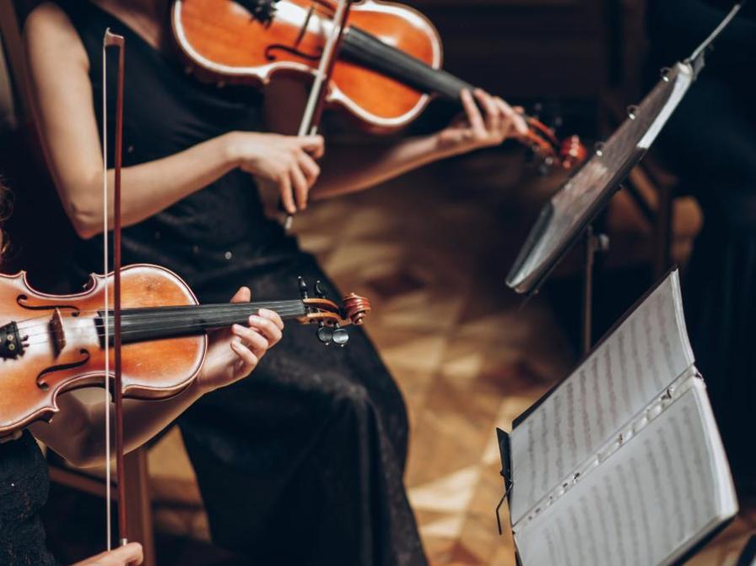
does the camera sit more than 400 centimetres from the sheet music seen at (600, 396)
nope
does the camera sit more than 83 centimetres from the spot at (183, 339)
yep
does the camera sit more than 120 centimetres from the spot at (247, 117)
yep
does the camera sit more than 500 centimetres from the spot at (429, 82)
nope
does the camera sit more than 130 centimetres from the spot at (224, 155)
yep
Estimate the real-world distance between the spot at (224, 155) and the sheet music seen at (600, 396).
70.3 centimetres
